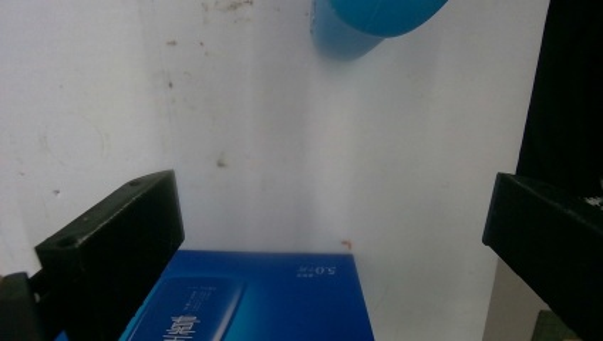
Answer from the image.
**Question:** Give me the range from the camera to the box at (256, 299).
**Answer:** 9 in

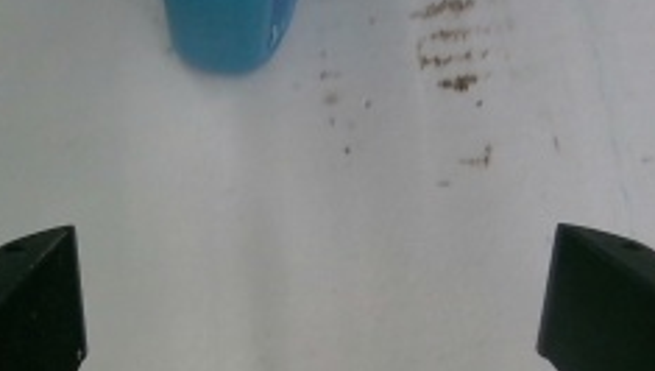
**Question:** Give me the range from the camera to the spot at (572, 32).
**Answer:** 11 in

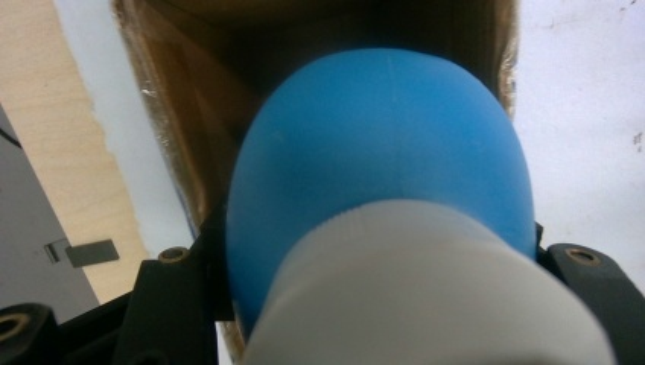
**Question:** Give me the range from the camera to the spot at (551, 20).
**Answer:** 9 in

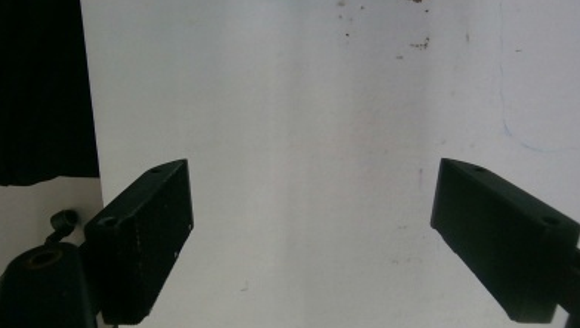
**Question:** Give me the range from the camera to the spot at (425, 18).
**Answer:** 9 in

